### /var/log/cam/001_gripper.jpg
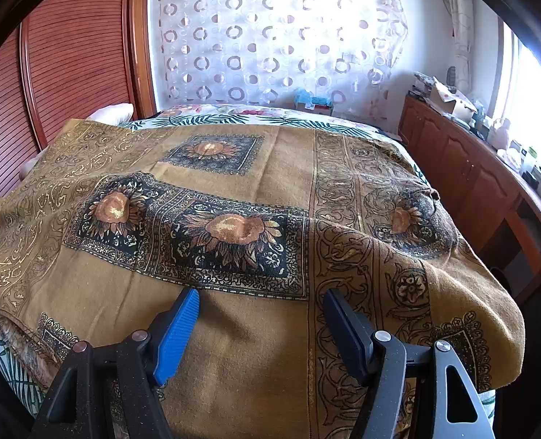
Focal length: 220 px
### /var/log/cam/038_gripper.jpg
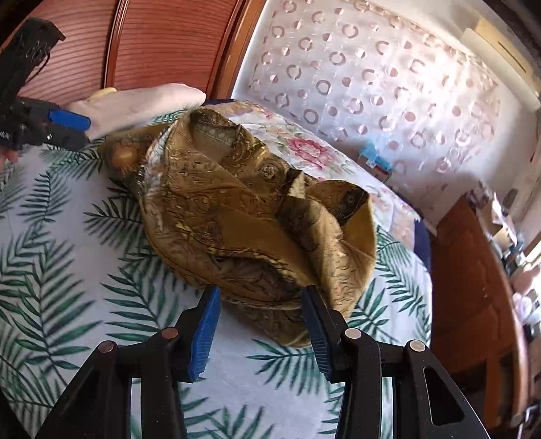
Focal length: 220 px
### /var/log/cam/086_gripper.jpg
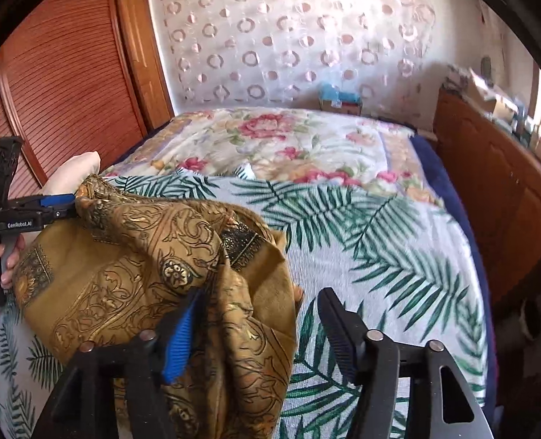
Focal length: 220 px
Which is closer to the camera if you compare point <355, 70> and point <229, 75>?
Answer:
point <355, 70>
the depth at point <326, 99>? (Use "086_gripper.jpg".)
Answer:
150.0 centimeters
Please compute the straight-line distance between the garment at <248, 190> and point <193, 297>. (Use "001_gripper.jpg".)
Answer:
11.5 centimeters
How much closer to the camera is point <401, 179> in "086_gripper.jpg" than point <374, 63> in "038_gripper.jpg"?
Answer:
66.9 centimeters
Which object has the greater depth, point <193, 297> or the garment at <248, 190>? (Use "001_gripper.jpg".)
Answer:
the garment at <248, 190>
